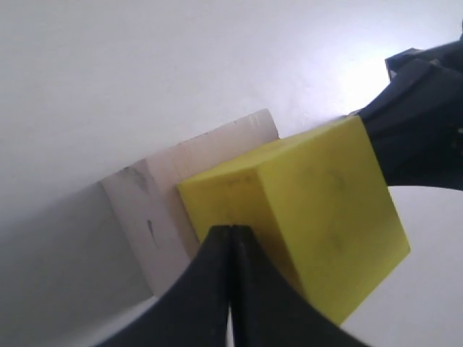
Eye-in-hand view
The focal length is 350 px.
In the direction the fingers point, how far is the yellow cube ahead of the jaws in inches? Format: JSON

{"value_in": 0.3}

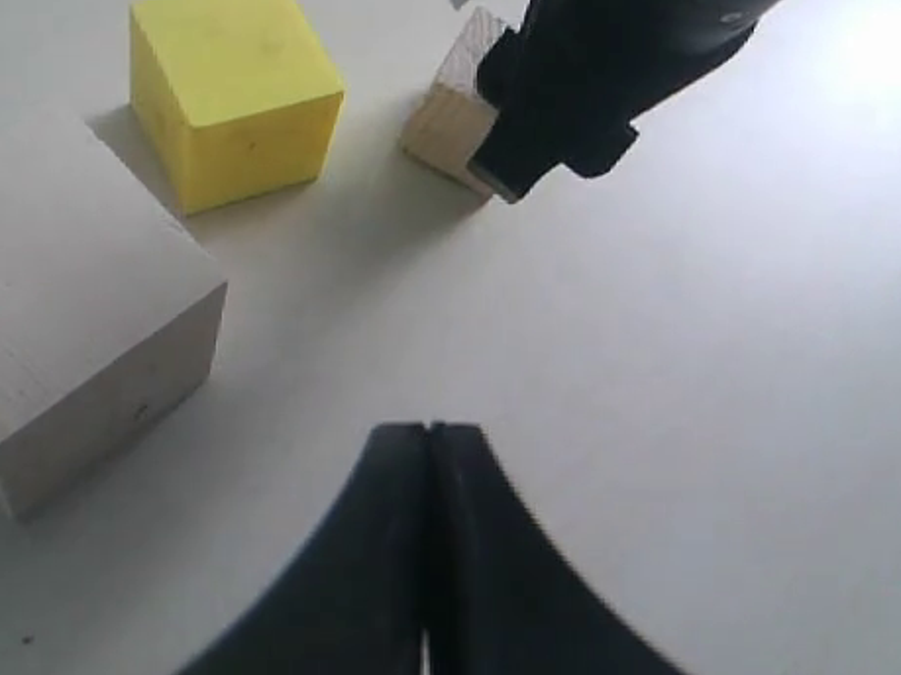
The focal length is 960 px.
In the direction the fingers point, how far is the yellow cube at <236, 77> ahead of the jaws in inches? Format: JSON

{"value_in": 9.7}

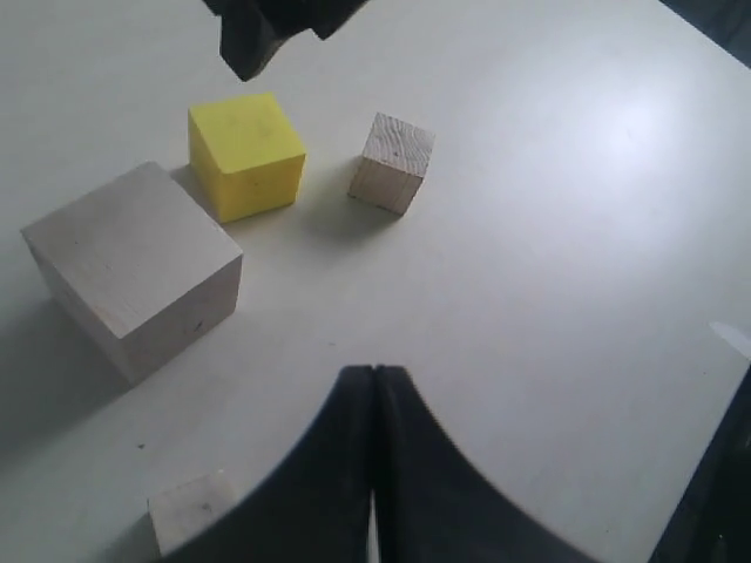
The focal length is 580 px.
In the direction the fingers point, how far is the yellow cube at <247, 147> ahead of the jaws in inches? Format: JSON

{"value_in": 11.2}

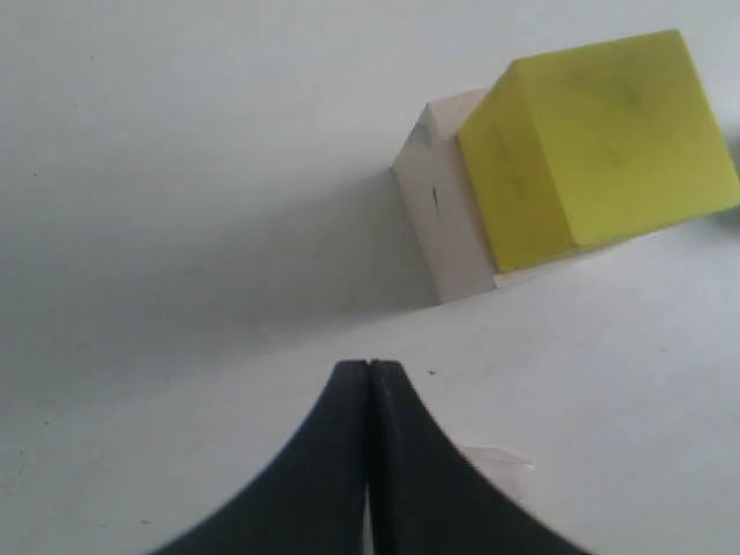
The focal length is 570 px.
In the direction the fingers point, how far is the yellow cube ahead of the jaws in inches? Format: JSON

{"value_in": 2.9}

